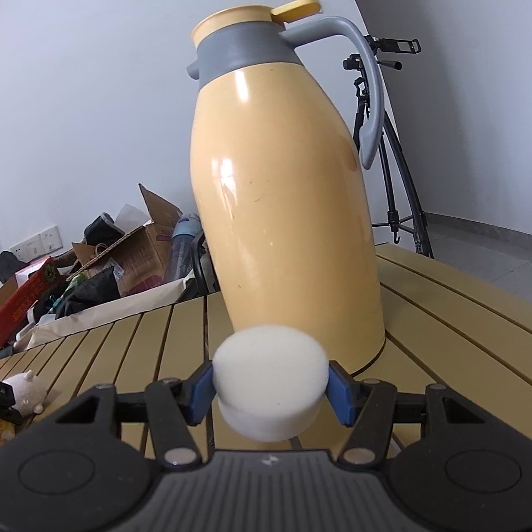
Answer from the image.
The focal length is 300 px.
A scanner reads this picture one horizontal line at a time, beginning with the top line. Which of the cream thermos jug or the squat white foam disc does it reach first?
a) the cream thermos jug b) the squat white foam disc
a

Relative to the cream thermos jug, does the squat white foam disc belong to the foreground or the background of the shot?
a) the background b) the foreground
b

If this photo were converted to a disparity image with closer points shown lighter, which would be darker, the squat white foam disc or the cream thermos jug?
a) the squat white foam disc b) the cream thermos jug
b

